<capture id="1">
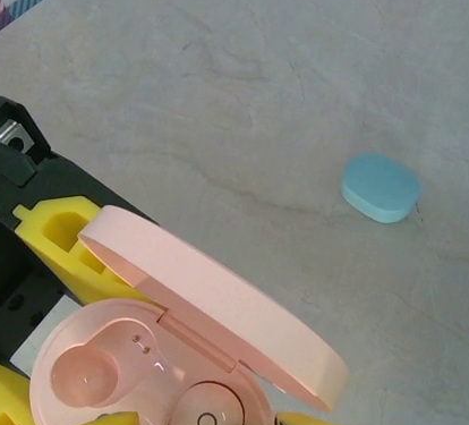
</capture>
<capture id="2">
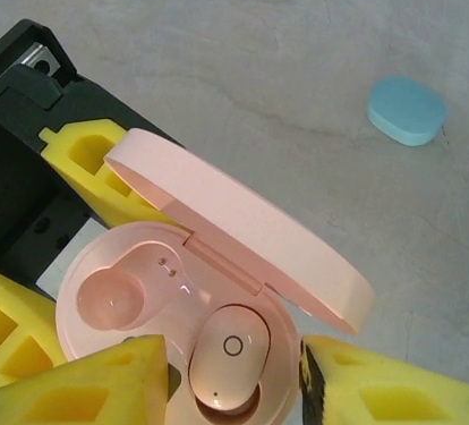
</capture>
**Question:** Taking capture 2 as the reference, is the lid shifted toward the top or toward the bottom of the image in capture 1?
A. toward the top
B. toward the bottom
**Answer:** B. toward the bottom

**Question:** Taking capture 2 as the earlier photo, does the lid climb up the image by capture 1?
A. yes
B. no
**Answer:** B. no

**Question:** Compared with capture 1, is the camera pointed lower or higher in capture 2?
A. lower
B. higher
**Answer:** A. lower

